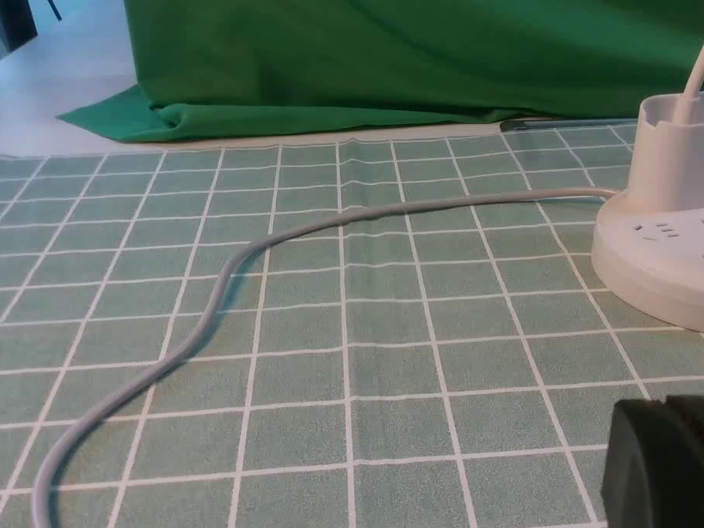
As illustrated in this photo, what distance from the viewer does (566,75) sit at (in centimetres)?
64.4

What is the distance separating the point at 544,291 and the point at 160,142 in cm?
39.9

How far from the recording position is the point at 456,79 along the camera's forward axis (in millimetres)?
659

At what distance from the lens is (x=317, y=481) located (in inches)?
12.27

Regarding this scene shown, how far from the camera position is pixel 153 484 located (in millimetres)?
317

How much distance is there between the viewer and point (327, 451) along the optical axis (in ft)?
1.068

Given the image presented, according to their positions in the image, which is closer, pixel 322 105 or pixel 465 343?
pixel 465 343

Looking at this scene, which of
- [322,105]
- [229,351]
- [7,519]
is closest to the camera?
[7,519]

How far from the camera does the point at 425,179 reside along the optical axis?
22.42 inches

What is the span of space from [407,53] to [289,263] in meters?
0.281

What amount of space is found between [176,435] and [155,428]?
0.52 inches

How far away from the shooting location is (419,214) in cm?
52.0

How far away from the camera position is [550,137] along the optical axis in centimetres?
63.1

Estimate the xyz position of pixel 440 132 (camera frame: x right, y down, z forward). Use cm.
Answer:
(8.4, -12.4, 65.5)

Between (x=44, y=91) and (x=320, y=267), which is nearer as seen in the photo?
(x=320, y=267)

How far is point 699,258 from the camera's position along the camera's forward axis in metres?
0.376

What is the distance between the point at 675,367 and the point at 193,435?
0.248 m

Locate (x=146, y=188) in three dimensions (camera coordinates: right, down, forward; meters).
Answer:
(-0.165, -0.061, 0.579)

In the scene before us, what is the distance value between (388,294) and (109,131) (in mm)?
384

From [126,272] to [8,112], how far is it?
0.380 metres

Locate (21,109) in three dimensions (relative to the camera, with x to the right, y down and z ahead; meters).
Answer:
(-0.340, -0.159, 0.752)

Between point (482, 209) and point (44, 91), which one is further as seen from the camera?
point (44, 91)

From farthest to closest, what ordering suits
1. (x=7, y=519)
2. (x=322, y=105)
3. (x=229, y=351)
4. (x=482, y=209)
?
(x=322, y=105), (x=482, y=209), (x=229, y=351), (x=7, y=519)
